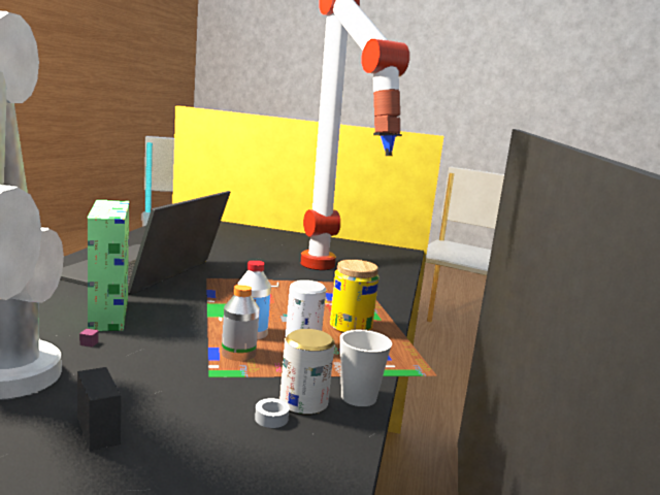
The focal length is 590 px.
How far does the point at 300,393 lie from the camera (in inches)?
33.89

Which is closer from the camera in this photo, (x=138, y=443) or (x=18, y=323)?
(x=138, y=443)

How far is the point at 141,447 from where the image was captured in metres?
0.76

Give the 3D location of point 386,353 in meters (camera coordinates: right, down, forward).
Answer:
(0.085, 0.161, 0.896)

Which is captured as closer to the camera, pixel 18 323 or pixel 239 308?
pixel 18 323

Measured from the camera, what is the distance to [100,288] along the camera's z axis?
41.88 inches

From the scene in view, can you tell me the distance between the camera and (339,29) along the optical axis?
1479 millimetres

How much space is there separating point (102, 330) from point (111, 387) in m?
0.36

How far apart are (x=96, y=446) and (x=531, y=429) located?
0.62 m

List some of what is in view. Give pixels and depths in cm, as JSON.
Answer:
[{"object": "can", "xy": [305, 305], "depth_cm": 104.9}, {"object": "cube", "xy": [89, 337], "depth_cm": 101.4}, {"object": "jar", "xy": [354, 296], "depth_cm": 116.0}, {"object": "cup", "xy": [362, 365], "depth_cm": 88.8}]

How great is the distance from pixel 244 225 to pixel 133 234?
39.9 cm

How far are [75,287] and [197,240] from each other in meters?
0.30

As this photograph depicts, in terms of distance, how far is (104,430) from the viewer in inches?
29.22

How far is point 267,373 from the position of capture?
3.238 feet

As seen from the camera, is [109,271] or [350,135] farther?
[350,135]

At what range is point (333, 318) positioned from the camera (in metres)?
1.20

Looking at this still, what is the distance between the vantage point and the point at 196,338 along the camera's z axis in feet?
3.59

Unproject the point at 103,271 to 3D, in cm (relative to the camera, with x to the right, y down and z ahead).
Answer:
(-40.6, 4.4, 105.7)
